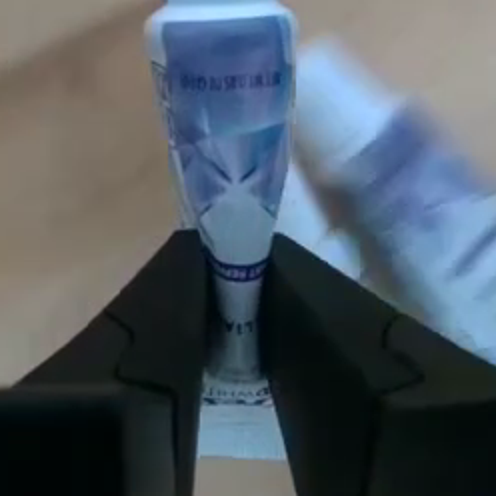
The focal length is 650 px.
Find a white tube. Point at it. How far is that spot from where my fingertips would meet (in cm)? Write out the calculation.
Where the fingertips would meet: at (233, 268), depth ≈ 11.0 cm
White tube: at (495, 291), depth ≈ 13.5 cm
Ahead = object depth - fingertip depth = 13.5 - 11.0 = 2.5 cm
Right of the fingertips ≈ 5.7 cm
Down from the fingertips ≈ 1.0 cm
Distance = √(ahead² + right² + down²) = √(2.5² + 5.7² + 1.0²) = 6.3 cm
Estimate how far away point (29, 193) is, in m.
0.141
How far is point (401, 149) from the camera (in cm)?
12.6
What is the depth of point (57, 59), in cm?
14.0
